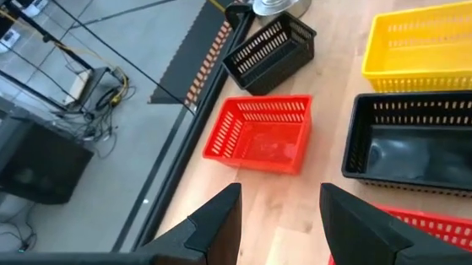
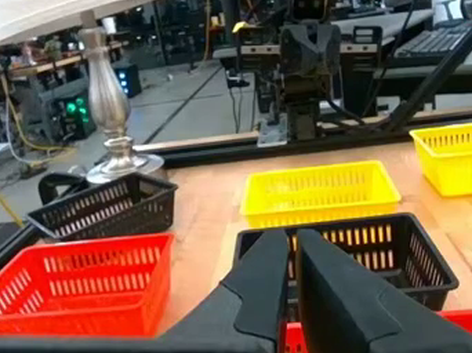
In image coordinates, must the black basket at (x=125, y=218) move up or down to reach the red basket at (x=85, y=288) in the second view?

down

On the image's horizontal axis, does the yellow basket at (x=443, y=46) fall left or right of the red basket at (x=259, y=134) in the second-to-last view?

right

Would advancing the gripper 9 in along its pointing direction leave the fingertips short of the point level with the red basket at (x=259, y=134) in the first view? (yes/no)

yes

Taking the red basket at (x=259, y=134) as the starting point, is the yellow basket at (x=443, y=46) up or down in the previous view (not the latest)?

up

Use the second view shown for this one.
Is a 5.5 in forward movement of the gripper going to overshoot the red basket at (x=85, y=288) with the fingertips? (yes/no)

no

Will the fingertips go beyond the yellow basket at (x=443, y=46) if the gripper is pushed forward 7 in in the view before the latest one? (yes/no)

no

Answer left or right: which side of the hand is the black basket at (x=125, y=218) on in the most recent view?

left

